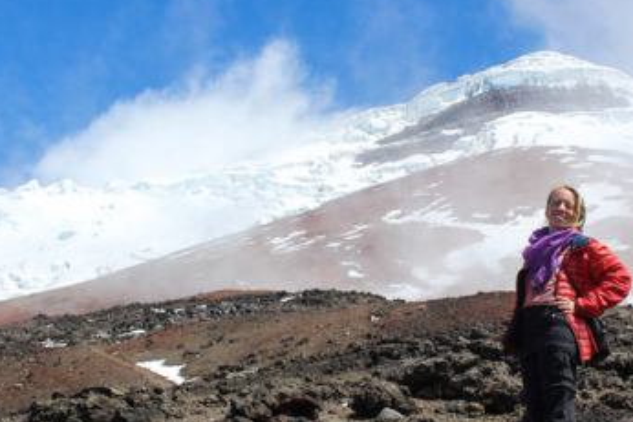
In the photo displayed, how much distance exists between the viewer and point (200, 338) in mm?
23981

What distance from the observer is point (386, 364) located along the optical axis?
1338cm

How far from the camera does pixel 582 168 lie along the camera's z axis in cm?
6377

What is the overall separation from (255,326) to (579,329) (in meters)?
19.5

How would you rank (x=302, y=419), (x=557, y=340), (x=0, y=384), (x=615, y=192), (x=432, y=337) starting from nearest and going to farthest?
1. (x=557, y=340)
2. (x=302, y=419)
3. (x=432, y=337)
4. (x=0, y=384)
5. (x=615, y=192)

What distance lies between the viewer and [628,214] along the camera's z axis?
50317mm

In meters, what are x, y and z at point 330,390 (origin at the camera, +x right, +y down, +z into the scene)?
(0.18, 2.36, 10.53)

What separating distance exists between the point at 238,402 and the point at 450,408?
7.96 feet

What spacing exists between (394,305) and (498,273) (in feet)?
79.2

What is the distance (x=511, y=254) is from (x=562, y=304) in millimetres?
44117

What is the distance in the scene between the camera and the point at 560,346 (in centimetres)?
503

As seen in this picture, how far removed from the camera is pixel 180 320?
115ft

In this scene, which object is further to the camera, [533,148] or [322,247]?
[533,148]

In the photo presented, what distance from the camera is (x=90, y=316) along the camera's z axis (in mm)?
40872

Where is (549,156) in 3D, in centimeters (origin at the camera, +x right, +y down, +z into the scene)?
(1945, -453, 6772)

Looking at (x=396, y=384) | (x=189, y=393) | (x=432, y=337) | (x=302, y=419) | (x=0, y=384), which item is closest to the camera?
(x=302, y=419)

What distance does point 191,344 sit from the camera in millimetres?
23742

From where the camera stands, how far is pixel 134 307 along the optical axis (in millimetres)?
41657

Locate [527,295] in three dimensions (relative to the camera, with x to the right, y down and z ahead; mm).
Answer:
(1413, 565, 5388)

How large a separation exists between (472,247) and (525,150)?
2425 cm

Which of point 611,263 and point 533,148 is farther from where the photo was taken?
point 533,148

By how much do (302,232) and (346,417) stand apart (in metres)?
54.4

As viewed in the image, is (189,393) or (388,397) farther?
(189,393)
